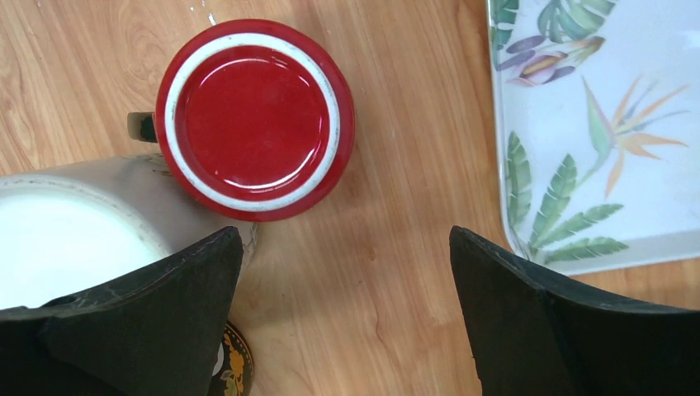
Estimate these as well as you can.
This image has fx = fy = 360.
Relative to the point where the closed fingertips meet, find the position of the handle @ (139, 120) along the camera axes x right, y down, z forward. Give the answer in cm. (-11.4, -6.2, 5.5)
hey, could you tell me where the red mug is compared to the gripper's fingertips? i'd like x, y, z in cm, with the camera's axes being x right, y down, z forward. (-3.3, -4.6, -0.8)
